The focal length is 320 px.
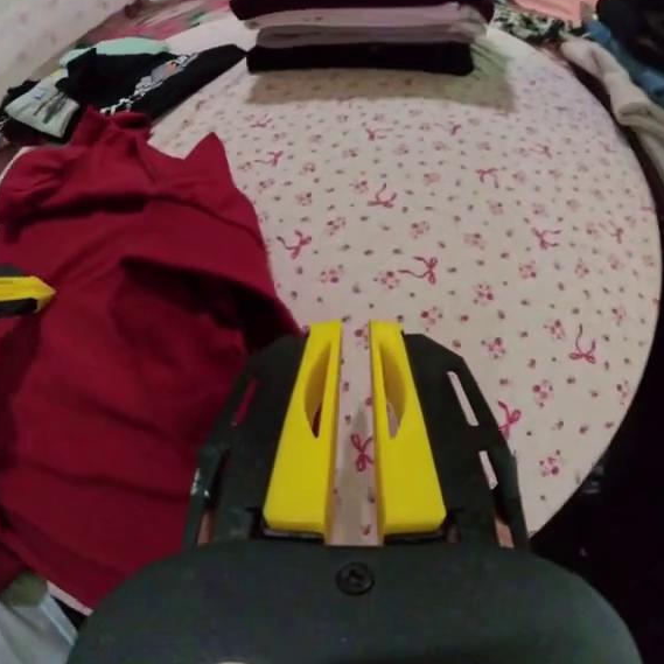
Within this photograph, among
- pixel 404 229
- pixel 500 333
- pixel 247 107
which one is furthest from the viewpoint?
pixel 247 107

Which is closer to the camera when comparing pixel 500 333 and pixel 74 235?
pixel 500 333

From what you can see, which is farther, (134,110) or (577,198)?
(134,110)

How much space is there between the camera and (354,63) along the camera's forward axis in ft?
1.243

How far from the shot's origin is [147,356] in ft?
0.741

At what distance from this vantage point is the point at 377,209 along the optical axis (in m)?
0.269

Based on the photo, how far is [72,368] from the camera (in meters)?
0.233

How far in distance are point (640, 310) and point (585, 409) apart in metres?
0.112

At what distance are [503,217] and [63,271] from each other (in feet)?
1.446

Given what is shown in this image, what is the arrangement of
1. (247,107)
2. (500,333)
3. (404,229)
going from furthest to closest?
(247,107)
(404,229)
(500,333)

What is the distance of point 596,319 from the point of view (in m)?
0.204

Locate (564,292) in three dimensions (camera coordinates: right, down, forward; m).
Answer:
(0.183, -0.031, 0.216)

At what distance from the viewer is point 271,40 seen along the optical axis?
36.3 cm

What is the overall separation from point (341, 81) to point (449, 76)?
155mm

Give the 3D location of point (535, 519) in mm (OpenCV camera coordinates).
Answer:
(127, 120, 161)

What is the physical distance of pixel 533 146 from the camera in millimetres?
284

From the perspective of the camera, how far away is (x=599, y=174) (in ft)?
0.855

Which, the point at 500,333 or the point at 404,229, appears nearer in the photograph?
the point at 500,333

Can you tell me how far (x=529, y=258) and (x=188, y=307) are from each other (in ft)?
0.886

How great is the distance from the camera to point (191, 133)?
0.363m

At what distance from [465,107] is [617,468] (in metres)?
0.609

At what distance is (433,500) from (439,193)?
273 mm

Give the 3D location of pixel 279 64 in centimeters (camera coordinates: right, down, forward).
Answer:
(-8.7, -40.9, 40.0)
